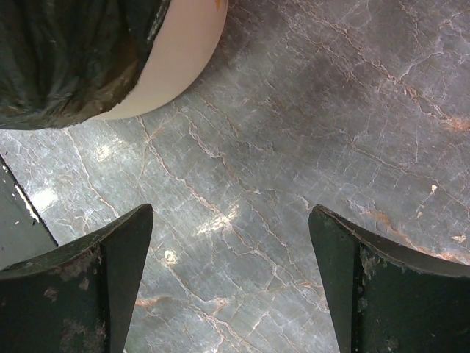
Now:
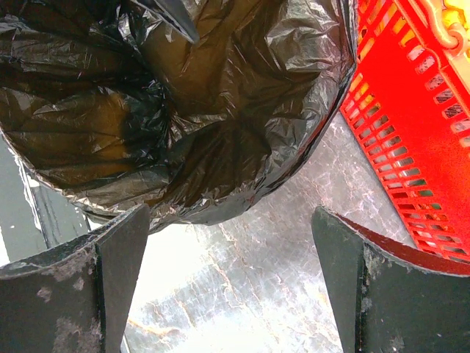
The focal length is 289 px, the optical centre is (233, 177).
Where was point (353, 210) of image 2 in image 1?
[423, 58]
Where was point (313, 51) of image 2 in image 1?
out of view
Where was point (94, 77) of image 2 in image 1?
out of view
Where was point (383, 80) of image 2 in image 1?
out of view
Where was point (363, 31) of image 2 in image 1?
out of view
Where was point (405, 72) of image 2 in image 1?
out of view
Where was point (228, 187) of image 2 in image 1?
out of view
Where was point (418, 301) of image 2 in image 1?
on the gripper
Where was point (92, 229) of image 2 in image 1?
[20, 182]
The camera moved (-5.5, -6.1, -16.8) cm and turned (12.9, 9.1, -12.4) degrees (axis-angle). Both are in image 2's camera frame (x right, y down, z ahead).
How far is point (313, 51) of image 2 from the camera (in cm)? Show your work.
Match in image 1: out of view, so can't triangulate
Depth by eye ≈ 20.5 cm
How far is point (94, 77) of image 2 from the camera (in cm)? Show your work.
Match in image 1: out of view, so can't triangulate
Depth by eye ≈ 26.9 cm
